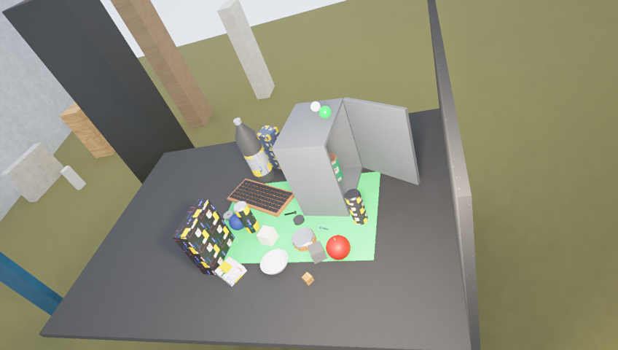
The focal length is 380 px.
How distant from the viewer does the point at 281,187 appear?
160.2 cm

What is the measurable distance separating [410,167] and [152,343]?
1.659m

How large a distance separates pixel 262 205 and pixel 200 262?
340 mm

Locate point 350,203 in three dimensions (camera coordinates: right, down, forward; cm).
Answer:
(13.8, 9.5, 124.4)

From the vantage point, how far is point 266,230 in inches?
53.88

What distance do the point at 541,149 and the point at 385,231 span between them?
1446 mm

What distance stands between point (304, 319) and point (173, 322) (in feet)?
1.518

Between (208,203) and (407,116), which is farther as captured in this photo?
(208,203)

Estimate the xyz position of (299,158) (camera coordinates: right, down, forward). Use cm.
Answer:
(-3.2, -5.3, 122.6)

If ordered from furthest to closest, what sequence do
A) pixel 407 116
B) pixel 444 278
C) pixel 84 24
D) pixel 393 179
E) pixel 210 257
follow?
pixel 84 24
pixel 393 179
pixel 210 257
pixel 407 116
pixel 444 278

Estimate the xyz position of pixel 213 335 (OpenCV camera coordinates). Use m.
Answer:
(-0.298, 0.497, 1.176)

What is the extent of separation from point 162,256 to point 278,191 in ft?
1.743

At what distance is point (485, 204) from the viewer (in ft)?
6.578

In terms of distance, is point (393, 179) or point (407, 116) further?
point (393, 179)

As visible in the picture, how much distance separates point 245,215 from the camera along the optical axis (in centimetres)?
138.7

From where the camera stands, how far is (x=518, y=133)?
7.584 ft

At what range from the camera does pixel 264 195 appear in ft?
5.162

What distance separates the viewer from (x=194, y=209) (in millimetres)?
1314

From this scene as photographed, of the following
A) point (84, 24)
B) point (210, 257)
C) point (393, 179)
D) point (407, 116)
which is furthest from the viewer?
point (84, 24)

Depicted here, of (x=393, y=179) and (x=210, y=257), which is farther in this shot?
(x=393, y=179)

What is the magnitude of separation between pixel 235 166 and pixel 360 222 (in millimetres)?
780

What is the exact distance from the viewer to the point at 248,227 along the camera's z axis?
1422mm

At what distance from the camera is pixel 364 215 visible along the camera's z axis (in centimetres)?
128.9
